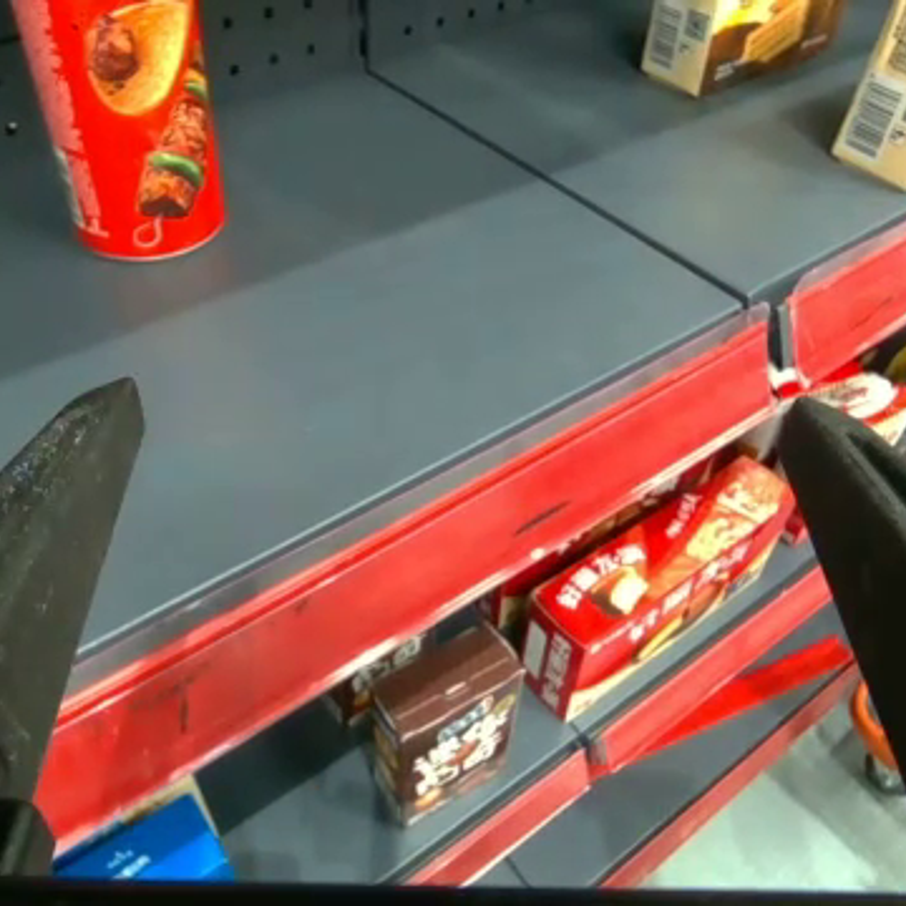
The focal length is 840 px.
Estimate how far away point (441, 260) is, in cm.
35.0
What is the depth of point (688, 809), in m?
0.95
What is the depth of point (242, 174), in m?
0.40
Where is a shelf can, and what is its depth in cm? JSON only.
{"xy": [127, 127], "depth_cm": 30.6}
